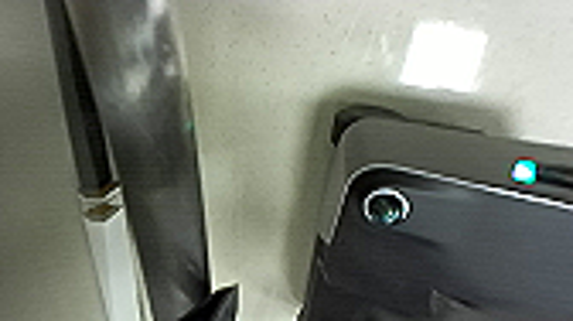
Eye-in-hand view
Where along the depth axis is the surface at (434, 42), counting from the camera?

55.1 centimeters

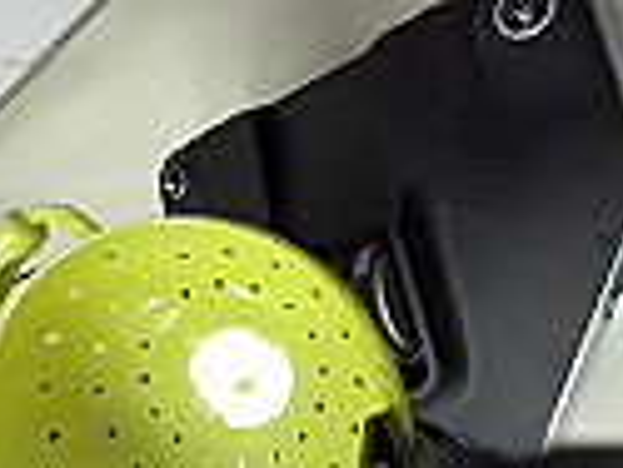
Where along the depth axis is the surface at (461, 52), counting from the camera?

46.1 centimeters

